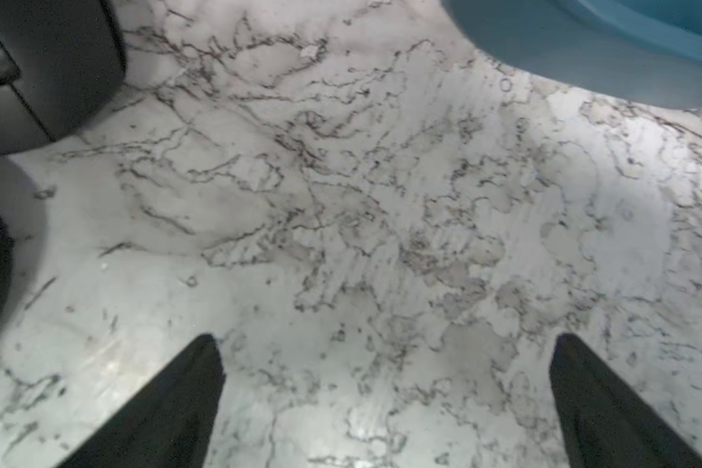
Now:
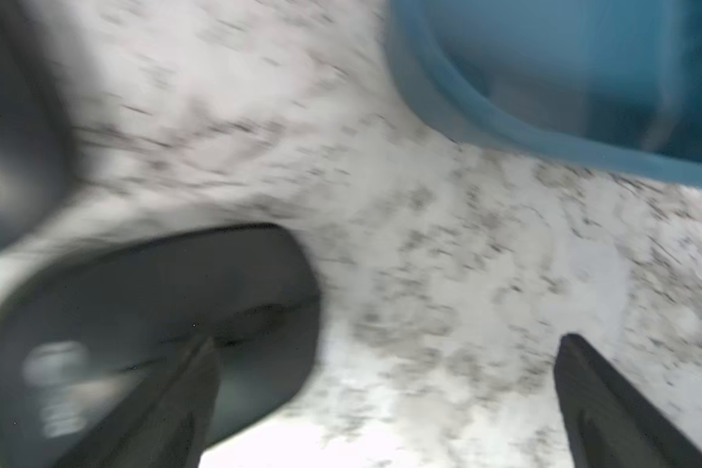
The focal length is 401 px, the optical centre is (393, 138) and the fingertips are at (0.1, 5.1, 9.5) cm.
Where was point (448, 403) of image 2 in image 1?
[496, 335]
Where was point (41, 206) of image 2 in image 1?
[88, 105]
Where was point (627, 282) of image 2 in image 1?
[670, 224]
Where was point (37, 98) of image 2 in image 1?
out of view
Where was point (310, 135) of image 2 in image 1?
[359, 55]
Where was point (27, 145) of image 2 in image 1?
[81, 35]
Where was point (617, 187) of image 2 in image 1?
[659, 129]
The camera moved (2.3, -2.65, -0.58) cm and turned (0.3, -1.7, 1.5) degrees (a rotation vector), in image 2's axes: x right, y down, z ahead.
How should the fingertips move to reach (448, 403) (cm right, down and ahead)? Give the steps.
Match in image 1: (496, 335)
Lens distortion: small
With the camera's turn undone = (496, 335) rotated by (-0.3, 1.7, -1.5) degrees = (514, 336)
Shift in y = 336 - 403 = -67 px
Pixels from centre = 336 - 138 = 198 px
Depth = (focal length * move down - pixels from centre * move ahead) / shift = (401 * (-2.65) - 198 * (-0.58)) / (-67) = (-1062.65 - (-114.84)) / (-67) = -947.81 / (-67) = 14.1 cm
Right of the camera ~ 2.0 cm
Down from the camera ~ 8.7 cm
Offset = (right, down, depth) - fingertips = (2.0, 8.7, 14.1) - (0.1, 5.1, 9.5) = (1.9, 3.6, 4.6) cm
Between the fingers? no
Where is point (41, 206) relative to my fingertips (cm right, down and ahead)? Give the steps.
Match in image 1: (88, 105)
Lens distortion: small
With the camera's turn undone = (88, 105) rotated by (-0.3, 1.7, -1.5) degrees = (106, 115)
Shift in y = 115 - 206 = -91 px
Pixels from centre = 115 - 138 = -23 px
Depth = (focal length * move down - pixels from centre * move ahead) / shift = (401 * (-2.65) - (-23) * (-0.58)) / (-91) = (-1062.65 - 13.34) / (-91) = -1075.99 / (-91) = 11.8 cm
Right of the camera = (x - centre x) * depth / focal length = (41 - 393) * 11.8 / 401 = -10.4 cm
Down from the camera = (y - centre y) * depth / focal length = (206 - 138) * 11.8 / 401 = 2.0 cm
Offset = (right, down, depth) - fingertips = (-10.4, 2.0, 11.8) - (0.1, 5.1, 9.5) = (-10.5, -3.1, 2.3) cm
Between the fingers? no
